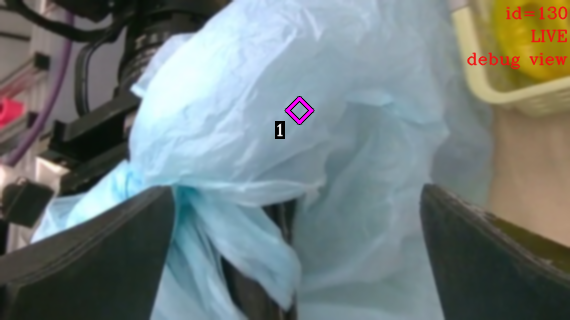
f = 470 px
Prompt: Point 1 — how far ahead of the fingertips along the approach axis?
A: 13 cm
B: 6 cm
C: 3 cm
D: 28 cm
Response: C

